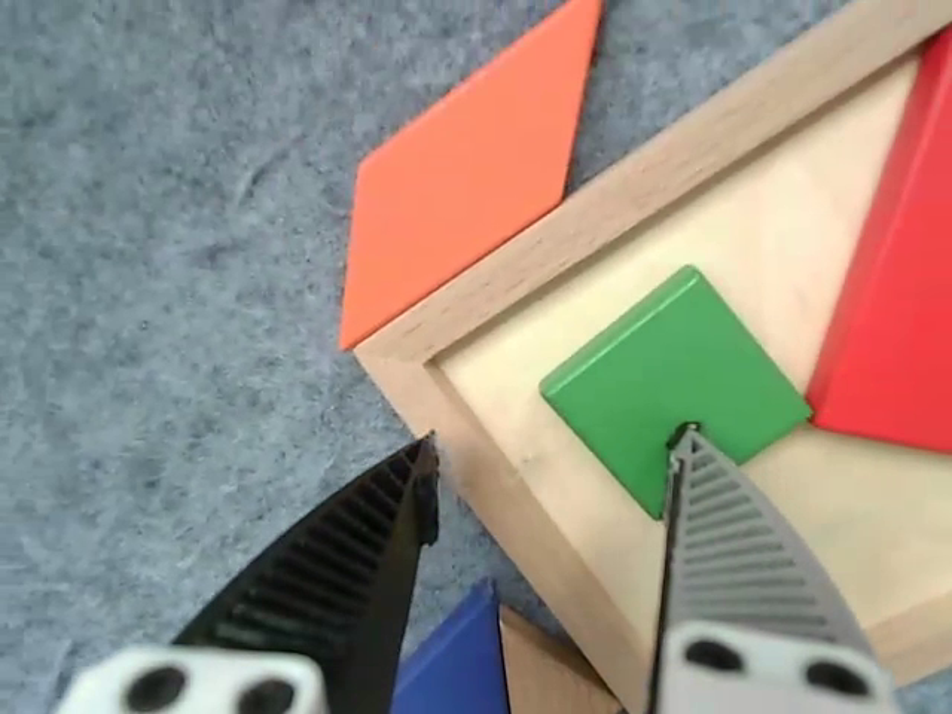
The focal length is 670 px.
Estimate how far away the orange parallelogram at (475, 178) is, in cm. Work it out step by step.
Real span ≈ 2.5 cm
Edge pixels: (424, 112), (517, 233)
Apparent span = √((517 - 424)² + (233 - 112)²) = 153 px
Distance from the camera = focal length × real span / apparent span = 670 × 2.5 / 153 = 10.9 cm
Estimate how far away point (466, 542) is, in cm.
14.4
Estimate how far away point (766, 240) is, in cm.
11.9
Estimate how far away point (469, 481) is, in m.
0.13
